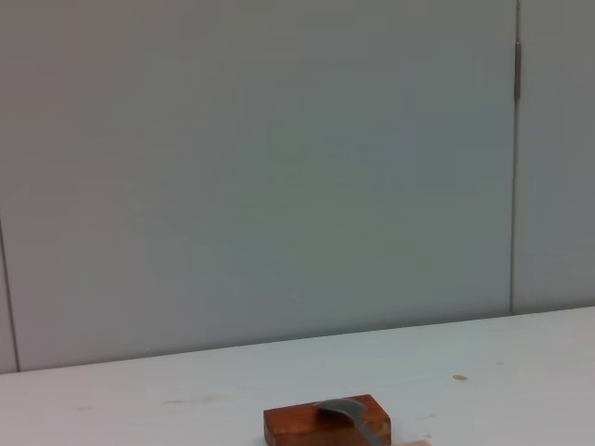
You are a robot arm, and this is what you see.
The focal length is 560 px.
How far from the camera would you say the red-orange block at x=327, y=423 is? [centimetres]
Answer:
31.2 cm.
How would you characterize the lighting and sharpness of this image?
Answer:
The image is dimly lit and somewhat soft, with little fine detail visible.
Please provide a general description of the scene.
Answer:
A reddish-brown block rests on a white surface, with a grey, spoon-like utensil lying across it and extending past the lower edge of the view. Behind the surface stands a plain grey wall or set of panels divided by vertical seams. A few small brownish marks are visible on the white surface.
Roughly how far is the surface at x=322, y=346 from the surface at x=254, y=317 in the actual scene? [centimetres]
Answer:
6.0 cm.
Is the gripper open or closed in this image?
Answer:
Cannot be determined; no gripper is clearly visible.
